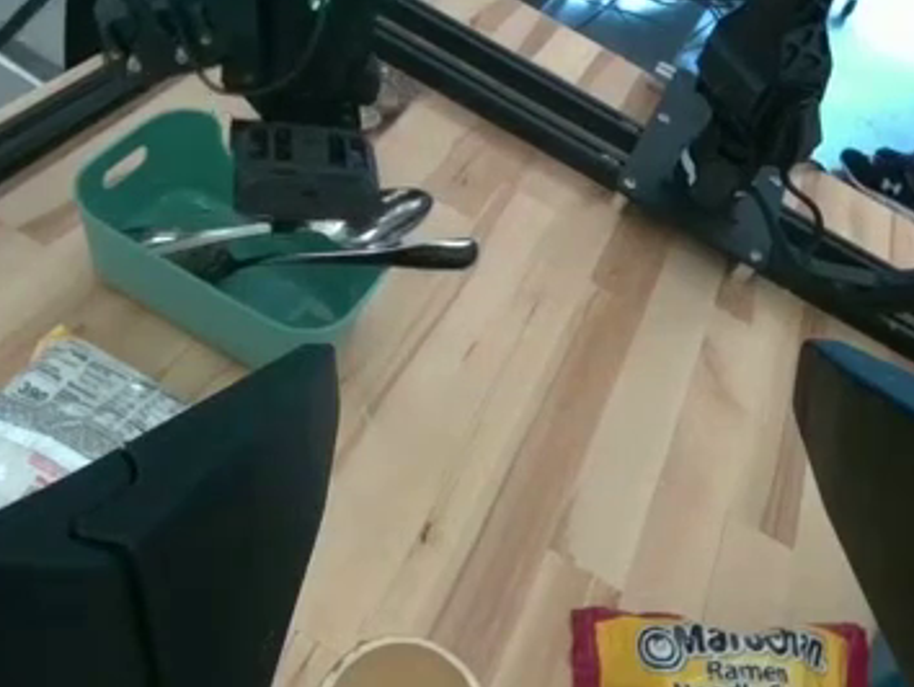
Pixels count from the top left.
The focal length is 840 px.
Input: If the end effector wanted to touch the snack bag near (636, 652), how should it shift along each of its own axes? I need it in millimetres. Reply in plain English.
Output: To get to the snack bag near (636, 652): 48 mm right, 252 mm down and 195 mm forward.
Input: How deep is the teal bin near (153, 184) relative to the fingertips, in the gripper's pointing direction? I need it in millimetres. Tell me briefly.
Output: The teal bin is 359 mm ahead.
Input: How far left/right must the TCP travel to sit in line with the teal bin? I need it in millimetres. Tell me briefly.
Output: For the teal bin: 212 mm left.
